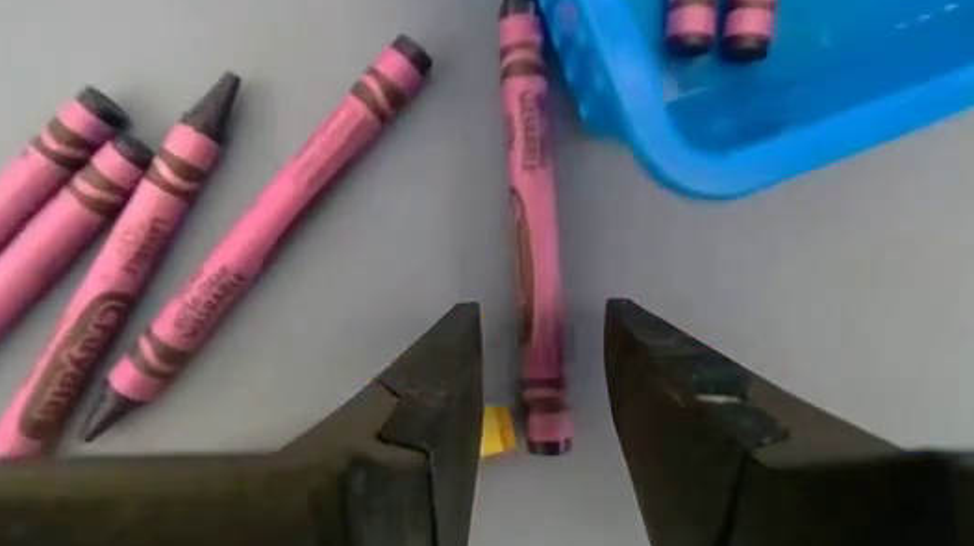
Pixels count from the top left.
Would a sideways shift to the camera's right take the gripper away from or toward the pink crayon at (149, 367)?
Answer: away from
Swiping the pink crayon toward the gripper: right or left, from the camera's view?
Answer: right
